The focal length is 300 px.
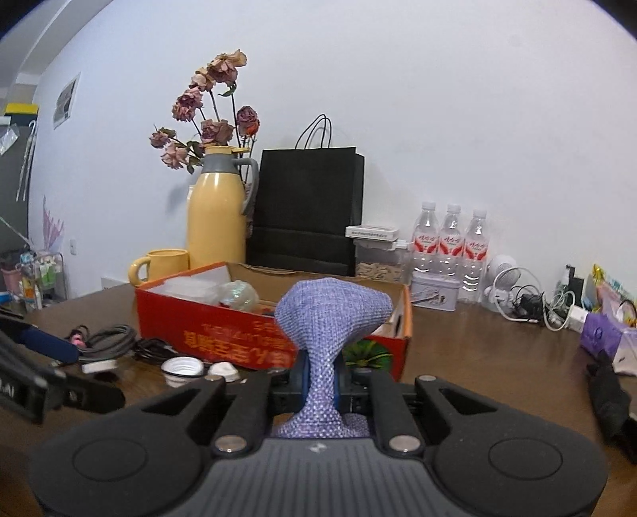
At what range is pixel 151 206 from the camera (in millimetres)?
971

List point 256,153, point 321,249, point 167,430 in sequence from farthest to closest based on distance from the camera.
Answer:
point 256,153 → point 321,249 → point 167,430

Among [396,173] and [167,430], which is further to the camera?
[396,173]

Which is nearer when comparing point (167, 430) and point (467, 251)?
point (167, 430)

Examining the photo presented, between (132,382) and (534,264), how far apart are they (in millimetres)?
826

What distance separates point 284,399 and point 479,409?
60mm

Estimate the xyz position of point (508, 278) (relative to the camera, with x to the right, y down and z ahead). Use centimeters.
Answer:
(43.0, -1.9, 57.5)

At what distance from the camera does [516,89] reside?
1.677ft

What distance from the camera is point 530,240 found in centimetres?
59.4

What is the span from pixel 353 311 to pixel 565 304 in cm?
67.3

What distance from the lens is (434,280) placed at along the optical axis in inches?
22.61

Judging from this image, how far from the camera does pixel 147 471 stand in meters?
0.041

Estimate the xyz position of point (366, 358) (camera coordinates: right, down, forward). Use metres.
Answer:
(0.043, 0.064, 0.258)

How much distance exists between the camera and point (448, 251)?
2.058ft

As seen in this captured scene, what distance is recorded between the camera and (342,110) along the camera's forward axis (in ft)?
2.244

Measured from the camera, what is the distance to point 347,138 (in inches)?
27.52

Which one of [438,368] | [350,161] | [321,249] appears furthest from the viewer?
[321,249]

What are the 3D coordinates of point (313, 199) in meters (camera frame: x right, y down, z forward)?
(-0.012, -0.199, 0.653)

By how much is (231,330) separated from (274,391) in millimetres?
213

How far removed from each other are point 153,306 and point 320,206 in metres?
0.439

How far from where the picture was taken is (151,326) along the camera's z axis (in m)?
0.326

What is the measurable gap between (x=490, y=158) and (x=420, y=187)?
0.202 meters
